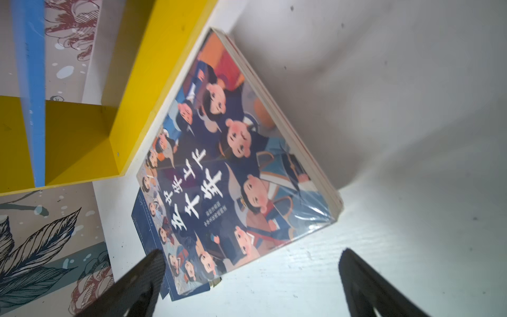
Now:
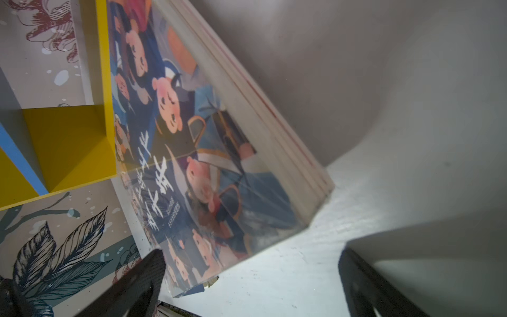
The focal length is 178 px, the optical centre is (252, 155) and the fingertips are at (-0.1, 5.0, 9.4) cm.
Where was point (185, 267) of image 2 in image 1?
[213, 260]
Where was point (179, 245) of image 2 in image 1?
[213, 240]
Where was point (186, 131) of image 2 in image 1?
[252, 158]
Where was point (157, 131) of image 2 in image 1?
[218, 152]
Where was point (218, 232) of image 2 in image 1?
[265, 227]
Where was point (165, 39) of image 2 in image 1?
[250, 102]
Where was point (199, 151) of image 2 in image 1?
[262, 172]
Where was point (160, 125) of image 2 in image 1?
[223, 149]
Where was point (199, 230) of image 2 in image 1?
[245, 226]
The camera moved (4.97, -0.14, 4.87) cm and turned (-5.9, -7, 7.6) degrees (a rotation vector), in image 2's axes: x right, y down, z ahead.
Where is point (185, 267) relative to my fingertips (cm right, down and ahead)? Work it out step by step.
In image 1: (213, 260)
Lens distortion: small
Without the rotation = (213, 260) rotated by (5.9, 7, -7.6) degrees = (249, 238)
Disparity in x = 249 - 185 = 64 px
Pixels from centre = 249 - 252 = -3 px
Depth = (focal length * move right - pixels from centre * move ahead) / disparity = (178 * 4.97 - (-3) * 4.87) / 64 = (884.66 - (-14.61)) / 64 = 899.27 / 64 = 14.1 cm
Right of the camera ~ -5.3 cm
Down from the camera ~ 8.3 cm
Offset = (right, down, depth) - fingertips = (-5.3, 8.3, 14.1) - (-0.1, 5.0, 9.4) = (-5.2, 3.3, 4.7) cm
If I closed now, would that point be between the fingertips? no
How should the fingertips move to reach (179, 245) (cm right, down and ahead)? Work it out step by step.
In image 1: (213, 240)
Lens distortion: small
Without the rotation = (213, 240) rotated by (5.9, 7, -7.6) degrees = (246, 220)
Disparity in x = 246 - 179 = 67 px
Pixels from centre = 246 - 252 = -6 px
Depth = (focal length * move right - pixels from centre * move ahead) / disparity = (178 * 4.97 - (-6) * 4.87) / 67 = (884.66 - (-29.22)) / 67 = 913.88 / 67 = 13.6 cm
Right of the camera ~ -5.6 cm
Down from the camera ~ 6.4 cm
Offset = (right, down, depth) - fingertips = (-5.6, 6.4, 13.6) - (-0.1, 5.0, 9.4) = (-5.5, 1.4, 4.2) cm
If I closed now, would that point be between the fingertips? no
